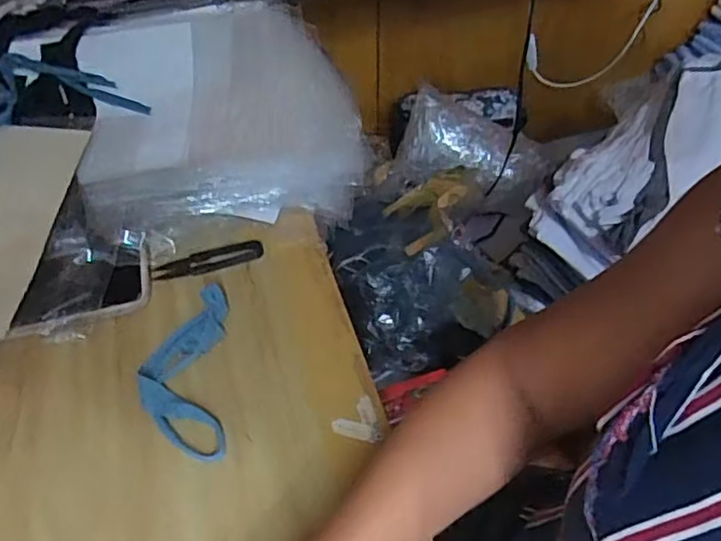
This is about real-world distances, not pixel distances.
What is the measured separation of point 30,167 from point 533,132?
1069 mm

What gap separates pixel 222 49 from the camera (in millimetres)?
617

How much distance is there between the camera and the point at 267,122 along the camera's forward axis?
0.578 metres

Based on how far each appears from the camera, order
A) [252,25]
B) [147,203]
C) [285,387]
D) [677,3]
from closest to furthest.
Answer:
[285,387] < [147,203] < [252,25] < [677,3]

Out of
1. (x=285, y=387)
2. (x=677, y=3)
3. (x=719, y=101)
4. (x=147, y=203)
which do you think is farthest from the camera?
(x=677, y=3)

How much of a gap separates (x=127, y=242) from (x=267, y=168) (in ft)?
0.473

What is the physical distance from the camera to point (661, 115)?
2.824 feet

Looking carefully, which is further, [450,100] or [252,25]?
[450,100]

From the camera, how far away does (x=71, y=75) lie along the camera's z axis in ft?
2.048

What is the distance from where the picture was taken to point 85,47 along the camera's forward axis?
0.634 m

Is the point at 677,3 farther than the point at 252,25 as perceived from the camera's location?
Yes

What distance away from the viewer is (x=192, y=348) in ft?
1.604

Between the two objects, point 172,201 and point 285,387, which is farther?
point 172,201

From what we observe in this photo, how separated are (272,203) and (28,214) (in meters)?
0.210

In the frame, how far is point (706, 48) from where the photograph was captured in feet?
3.887

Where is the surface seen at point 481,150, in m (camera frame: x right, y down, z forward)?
(0.199, -0.197, 0.991)

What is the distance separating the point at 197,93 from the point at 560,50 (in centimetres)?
82.0

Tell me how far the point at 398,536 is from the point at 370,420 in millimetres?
125

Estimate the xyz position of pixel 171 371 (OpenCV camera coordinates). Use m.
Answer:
(-0.150, 0.080, 0.479)

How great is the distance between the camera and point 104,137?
565mm

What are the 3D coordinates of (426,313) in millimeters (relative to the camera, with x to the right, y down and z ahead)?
(96, 62, 882)

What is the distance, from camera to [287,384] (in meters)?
0.482
